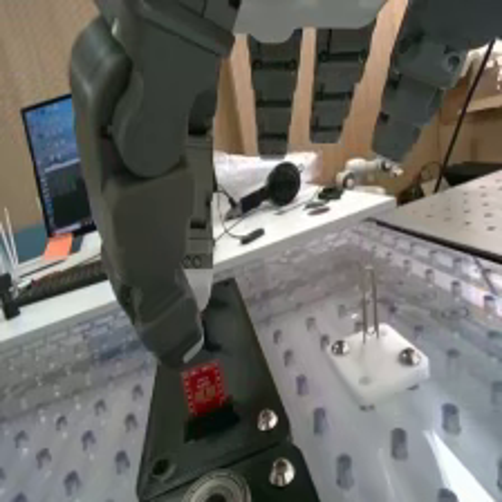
**What depth does the camera see the red board at? A rough figure will do.**
Roughly 6 inches

